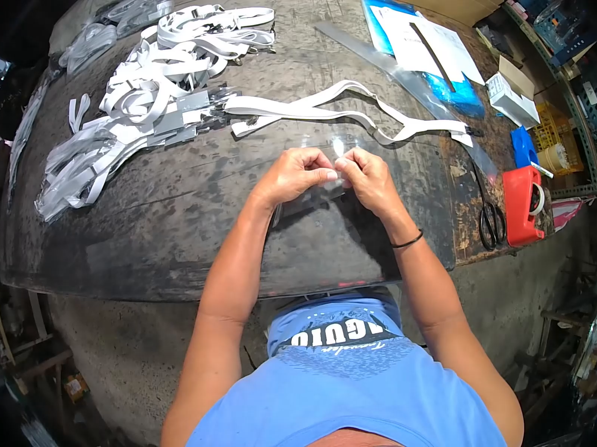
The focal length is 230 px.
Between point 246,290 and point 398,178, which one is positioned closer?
point 246,290

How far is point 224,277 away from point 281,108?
33.7 cm

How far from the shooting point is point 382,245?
415 millimetres

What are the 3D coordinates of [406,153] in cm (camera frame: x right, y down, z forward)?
(22.8, -15.0, 43.2)

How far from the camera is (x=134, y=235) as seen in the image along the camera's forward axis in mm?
391

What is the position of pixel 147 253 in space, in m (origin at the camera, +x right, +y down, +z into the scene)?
(-0.306, 0.060, 0.389)

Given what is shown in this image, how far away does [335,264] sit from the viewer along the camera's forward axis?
1.323ft

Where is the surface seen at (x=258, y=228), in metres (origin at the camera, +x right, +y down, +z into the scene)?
(-0.061, 0.008, 0.346)

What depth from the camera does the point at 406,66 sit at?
44.4 centimetres

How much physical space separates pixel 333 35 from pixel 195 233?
595 millimetres

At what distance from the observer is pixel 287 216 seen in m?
0.410

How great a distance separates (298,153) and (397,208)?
0.554ft

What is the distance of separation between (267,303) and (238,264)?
0.242 m

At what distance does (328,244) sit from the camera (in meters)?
0.408

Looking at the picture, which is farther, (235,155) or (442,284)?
(235,155)

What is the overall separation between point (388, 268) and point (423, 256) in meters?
0.107

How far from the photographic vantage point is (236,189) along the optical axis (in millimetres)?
414

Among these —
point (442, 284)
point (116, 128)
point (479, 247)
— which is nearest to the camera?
point (442, 284)

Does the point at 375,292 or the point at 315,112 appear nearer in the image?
the point at 315,112

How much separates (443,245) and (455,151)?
0.233 m

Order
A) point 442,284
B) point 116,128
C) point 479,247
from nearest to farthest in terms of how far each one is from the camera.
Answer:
point 442,284, point 116,128, point 479,247

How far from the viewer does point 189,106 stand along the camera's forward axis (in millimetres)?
394

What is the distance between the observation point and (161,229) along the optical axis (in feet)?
1.304
